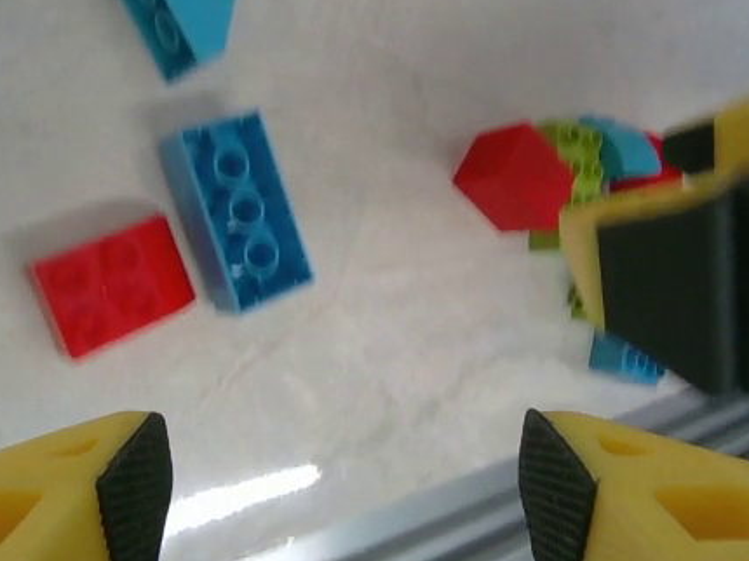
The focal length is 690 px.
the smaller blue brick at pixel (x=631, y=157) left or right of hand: Right.
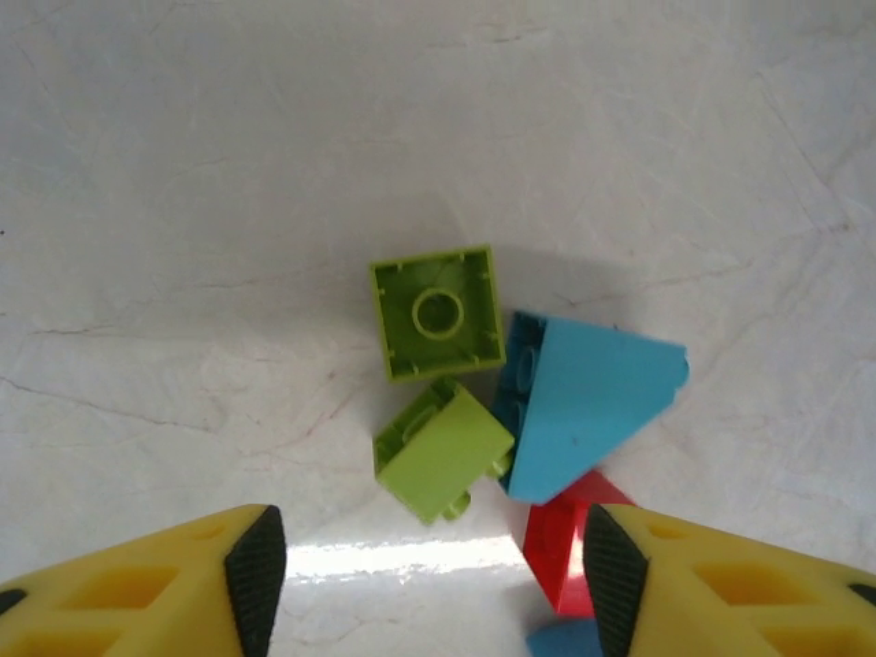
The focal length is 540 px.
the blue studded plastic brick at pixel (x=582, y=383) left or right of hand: Right.
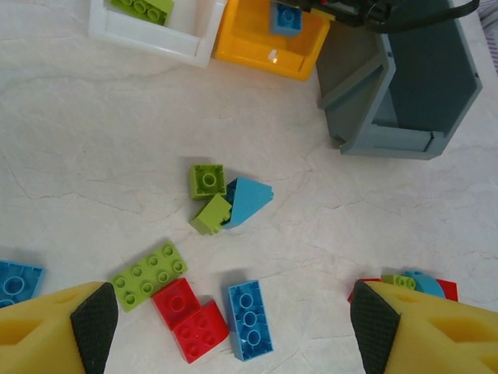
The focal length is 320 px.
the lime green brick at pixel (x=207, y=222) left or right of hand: Left.
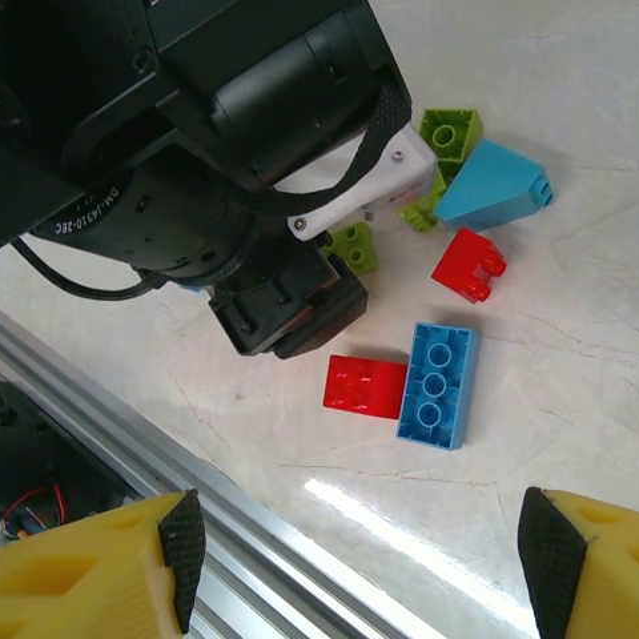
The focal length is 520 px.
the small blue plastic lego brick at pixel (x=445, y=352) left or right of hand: Right.
